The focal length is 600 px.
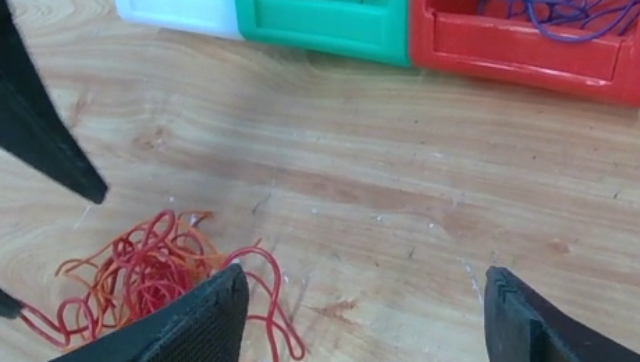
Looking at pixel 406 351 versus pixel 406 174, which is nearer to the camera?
pixel 406 351

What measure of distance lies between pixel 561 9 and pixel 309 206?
17.2cm

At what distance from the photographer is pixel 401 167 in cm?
32.2

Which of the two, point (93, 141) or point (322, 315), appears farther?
point (93, 141)

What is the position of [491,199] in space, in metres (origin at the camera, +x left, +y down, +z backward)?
(-0.086, 0.009, -0.289)

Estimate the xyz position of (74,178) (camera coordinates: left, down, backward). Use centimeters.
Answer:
(9.8, 0.0, -25.5)

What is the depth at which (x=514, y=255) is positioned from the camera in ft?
0.887

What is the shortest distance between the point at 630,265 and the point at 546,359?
7.34 inches

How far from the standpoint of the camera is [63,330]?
366 millimetres

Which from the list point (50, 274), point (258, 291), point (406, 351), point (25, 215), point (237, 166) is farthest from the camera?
point (25, 215)

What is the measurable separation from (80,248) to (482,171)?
0.865 ft

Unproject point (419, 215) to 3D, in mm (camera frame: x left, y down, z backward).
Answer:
(-52, 18, -303)

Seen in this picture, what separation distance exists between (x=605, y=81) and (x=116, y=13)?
404 millimetres

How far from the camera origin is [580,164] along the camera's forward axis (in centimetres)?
27.6

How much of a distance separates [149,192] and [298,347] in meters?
0.159

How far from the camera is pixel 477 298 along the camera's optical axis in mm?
269

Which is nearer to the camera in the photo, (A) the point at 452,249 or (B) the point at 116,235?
(A) the point at 452,249

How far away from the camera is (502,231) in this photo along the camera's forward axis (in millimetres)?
278

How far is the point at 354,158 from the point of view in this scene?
339 mm

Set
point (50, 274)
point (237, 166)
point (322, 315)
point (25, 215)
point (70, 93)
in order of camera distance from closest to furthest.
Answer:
point (322, 315) → point (237, 166) → point (50, 274) → point (25, 215) → point (70, 93)

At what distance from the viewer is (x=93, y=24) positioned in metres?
0.524

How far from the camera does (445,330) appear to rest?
10.59 inches
